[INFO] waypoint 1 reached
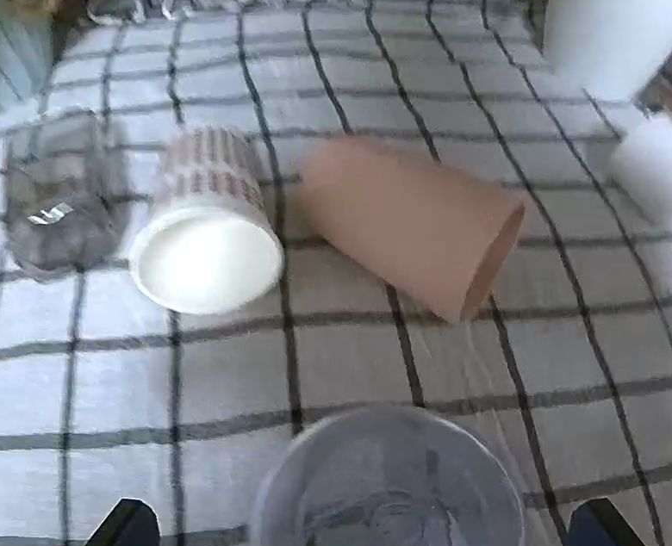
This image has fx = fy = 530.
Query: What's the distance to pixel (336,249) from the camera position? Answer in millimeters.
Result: The picture puts pixel (336,249) at a depth of 310 millimeters.
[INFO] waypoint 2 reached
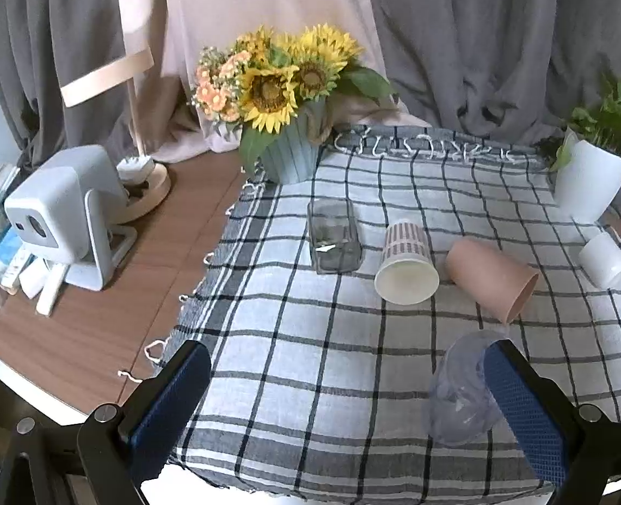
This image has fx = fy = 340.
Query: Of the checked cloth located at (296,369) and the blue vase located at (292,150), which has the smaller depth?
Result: For the checked cloth located at (296,369) versus the blue vase located at (292,150), closer to the camera is the checked cloth.
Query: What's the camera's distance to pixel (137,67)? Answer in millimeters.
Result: Pixel (137,67) lies at roughly 450 millimeters from the camera.
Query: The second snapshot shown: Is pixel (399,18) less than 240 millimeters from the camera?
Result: no
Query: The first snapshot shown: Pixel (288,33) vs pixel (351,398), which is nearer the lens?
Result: Looking at pixel (288,33) and pixel (351,398), what sits nearer the lens is pixel (351,398).
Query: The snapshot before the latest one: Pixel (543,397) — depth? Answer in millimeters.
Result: The estimated depth of pixel (543,397) from the camera is 259 millimeters.
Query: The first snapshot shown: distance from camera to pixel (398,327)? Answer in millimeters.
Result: The distance between the lens and pixel (398,327) is 280 millimeters.
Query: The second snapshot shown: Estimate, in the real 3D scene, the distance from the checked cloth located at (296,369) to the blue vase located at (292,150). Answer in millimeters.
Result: A string stretched from the checked cloth located at (296,369) to the blue vase located at (292,150) would measure 358 millimeters.
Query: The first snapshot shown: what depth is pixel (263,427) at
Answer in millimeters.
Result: Pixel (263,427) is at a depth of 244 millimeters.
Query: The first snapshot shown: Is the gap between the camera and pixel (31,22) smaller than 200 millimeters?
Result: no
